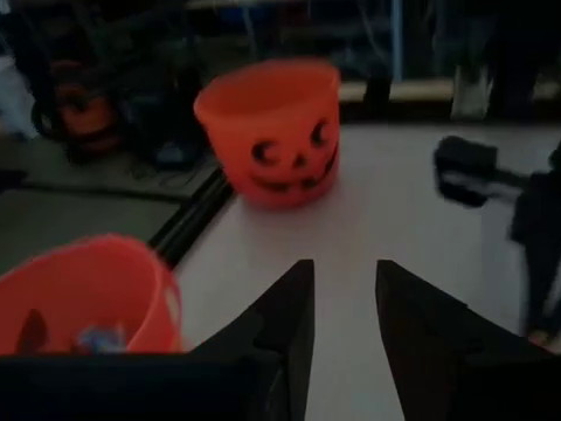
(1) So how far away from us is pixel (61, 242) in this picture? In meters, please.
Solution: 2.061 m.
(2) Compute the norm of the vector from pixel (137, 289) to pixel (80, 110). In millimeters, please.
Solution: 2660 mm.
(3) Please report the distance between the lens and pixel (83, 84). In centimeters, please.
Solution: 253.2 cm.
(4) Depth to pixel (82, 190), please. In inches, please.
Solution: 97.8 in.
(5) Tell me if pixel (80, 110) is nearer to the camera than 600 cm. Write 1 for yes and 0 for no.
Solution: 1
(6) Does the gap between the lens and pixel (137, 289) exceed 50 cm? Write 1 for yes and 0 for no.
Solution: 0
